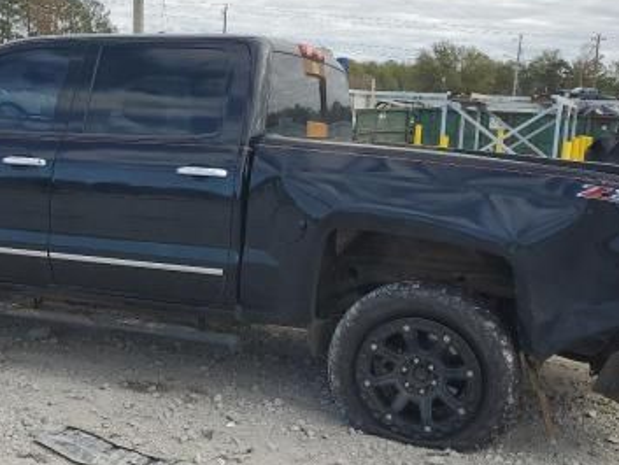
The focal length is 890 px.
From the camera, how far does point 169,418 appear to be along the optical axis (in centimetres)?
438

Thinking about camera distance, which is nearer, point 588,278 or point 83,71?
point 588,278

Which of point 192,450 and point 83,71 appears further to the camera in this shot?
point 83,71

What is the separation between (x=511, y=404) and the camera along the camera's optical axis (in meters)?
4.02

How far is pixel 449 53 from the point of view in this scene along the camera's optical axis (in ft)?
242

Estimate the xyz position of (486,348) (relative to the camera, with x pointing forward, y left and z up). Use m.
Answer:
(4.01, -0.78, -0.51)

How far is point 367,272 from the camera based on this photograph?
4555mm

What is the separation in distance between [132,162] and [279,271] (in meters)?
0.96

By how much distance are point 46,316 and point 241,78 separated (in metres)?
1.70

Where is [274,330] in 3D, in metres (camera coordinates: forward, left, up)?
(6.00, 0.24, -0.66)

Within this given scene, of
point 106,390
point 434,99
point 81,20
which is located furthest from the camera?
point 81,20

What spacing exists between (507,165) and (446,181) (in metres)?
0.27

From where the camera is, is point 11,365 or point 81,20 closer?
point 11,365

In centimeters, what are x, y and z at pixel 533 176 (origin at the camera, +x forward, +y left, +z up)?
(396, -97, 24)

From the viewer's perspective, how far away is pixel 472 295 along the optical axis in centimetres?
425

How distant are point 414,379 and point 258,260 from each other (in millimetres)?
946

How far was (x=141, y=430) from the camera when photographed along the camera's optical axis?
420 cm

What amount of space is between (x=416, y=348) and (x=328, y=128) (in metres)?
1.79

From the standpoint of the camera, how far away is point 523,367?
4380mm

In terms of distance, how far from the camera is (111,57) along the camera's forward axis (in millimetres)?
4752

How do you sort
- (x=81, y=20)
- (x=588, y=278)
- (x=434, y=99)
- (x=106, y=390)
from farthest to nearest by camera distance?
(x=81, y=20)
(x=434, y=99)
(x=106, y=390)
(x=588, y=278)

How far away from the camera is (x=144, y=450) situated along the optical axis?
399cm

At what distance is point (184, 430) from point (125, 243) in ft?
3.38
